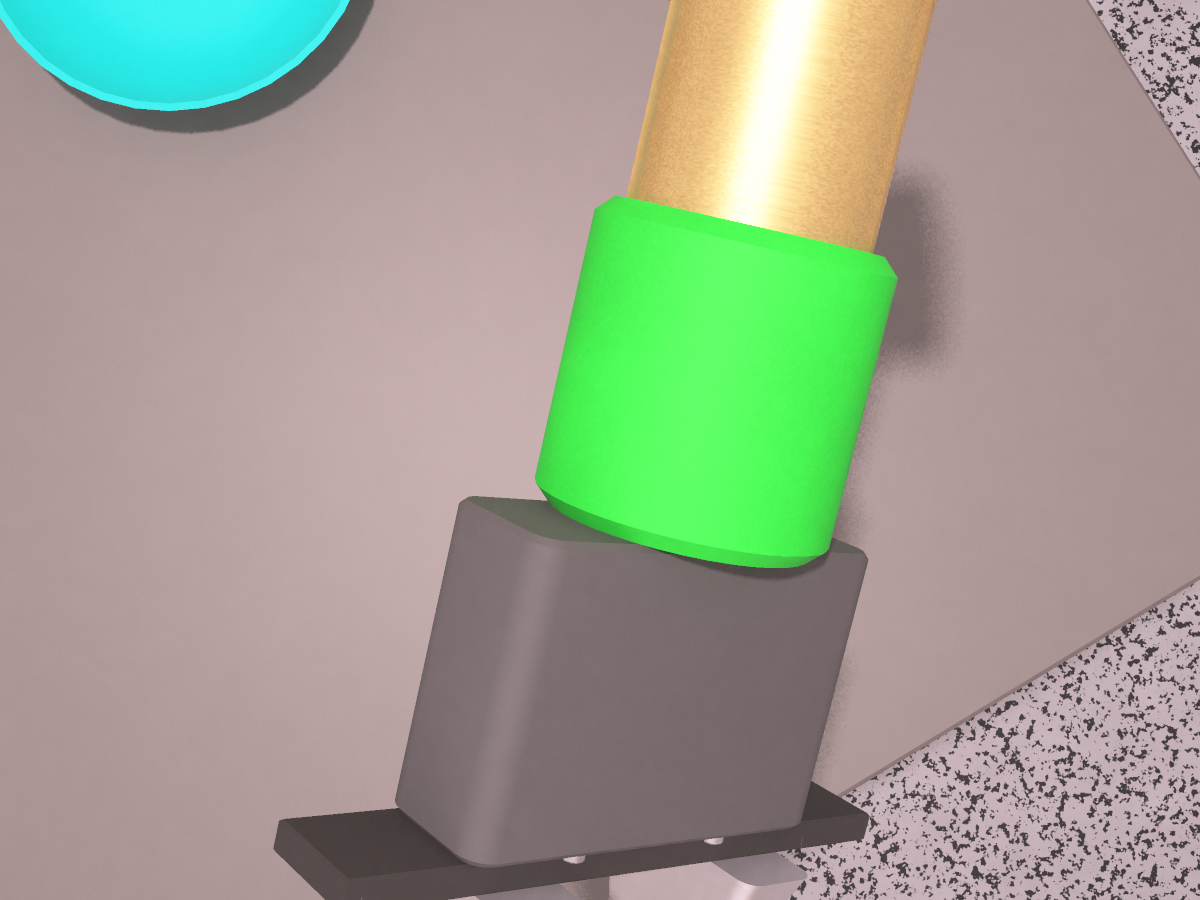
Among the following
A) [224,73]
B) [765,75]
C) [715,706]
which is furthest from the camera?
[224,73]

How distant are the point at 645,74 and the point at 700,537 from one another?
42.8cm

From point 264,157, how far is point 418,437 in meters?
0.133

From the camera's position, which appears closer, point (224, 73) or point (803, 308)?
point (803, 308)

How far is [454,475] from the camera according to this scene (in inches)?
24.81

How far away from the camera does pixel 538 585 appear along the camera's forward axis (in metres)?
0.244

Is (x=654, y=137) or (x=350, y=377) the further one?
(x=350, y=377)

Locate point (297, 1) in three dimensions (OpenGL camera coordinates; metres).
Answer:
(-0.124, 0.184, -0.637)

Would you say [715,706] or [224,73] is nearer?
[715,706]

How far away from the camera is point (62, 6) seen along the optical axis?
2.072 feet

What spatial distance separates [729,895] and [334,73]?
0.450 meters

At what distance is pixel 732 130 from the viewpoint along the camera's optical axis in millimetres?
247

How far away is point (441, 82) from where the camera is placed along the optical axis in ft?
2.109

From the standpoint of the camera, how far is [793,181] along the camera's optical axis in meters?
0.247

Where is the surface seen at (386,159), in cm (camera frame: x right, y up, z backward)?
(-8.8, 12.0, -64.0)

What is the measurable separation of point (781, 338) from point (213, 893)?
1.500 feet

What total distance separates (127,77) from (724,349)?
453mm

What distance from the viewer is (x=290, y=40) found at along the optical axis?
0.626 m

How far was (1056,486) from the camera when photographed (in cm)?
63.0

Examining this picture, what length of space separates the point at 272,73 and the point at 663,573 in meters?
0.412

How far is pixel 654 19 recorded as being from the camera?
645 mm

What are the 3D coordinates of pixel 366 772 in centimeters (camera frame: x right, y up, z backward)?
(-9.4, -12.9, -62.1)

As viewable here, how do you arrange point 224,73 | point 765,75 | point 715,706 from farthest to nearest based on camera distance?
point 224,73, point 715,706, point 765,75
